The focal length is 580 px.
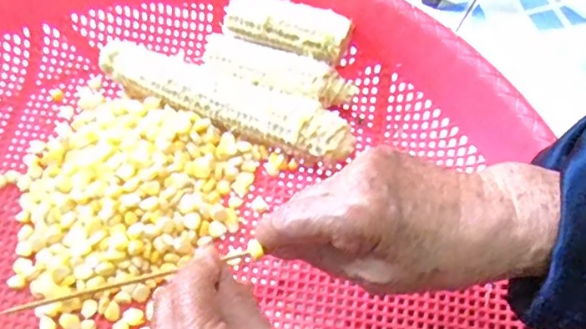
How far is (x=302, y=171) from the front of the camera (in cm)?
38.3

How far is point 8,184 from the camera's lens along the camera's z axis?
381mm

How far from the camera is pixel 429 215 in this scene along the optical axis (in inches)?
10.04

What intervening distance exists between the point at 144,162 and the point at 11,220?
0.315 feet

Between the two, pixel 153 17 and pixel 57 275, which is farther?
pixel 153 17

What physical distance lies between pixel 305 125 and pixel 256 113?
0.033 metres

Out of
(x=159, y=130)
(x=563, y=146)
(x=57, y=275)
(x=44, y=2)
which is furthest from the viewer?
(x=44, y=2)

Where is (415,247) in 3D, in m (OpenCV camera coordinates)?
(0.053, 0.036, 0.252)

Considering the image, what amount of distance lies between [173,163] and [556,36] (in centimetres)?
81.1

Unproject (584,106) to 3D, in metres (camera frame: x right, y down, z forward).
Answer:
(0.485, -0.096, 0.960)

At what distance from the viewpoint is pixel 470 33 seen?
101.0 centimetres

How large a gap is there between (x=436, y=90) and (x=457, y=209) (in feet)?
0.453

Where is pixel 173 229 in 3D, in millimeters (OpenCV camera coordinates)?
(-73, 39, 353)

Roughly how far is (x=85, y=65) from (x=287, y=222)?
24.1 cm

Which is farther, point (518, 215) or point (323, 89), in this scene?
point (323, 89)

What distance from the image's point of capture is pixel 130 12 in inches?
16.89

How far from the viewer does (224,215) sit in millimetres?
362

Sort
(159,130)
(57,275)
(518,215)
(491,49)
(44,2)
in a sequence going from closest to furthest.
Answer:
(518,215) < (57,275) < (159,130) < (44,2) < (491,49)

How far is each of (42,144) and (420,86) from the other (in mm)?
259

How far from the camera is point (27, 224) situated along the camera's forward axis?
36.4cm

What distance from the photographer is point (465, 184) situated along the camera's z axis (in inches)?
10.76

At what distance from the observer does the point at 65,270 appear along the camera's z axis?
1.119 ft

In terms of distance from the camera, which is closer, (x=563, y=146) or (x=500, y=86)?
(x=563, y=146)
